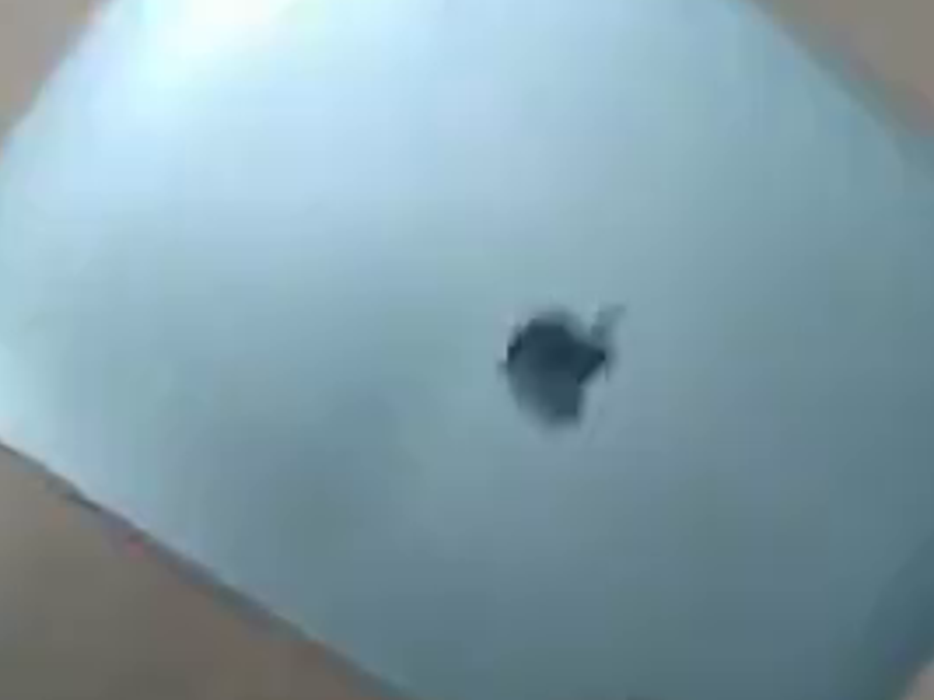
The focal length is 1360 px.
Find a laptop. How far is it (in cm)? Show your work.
Location: (432, 260)
Edges: (315, 642), (757, 3)
Size in the image = sqrt((757 - 315)**2 + (642 - 3)**2) = 777 px
Real size ~ 22.0 cm
Distance = focal length * real size / size in the image = 1360 * 22.0 / 777 = 38.5 cm
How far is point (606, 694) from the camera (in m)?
0.408
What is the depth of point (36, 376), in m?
0.373
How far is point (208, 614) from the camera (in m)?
0.395
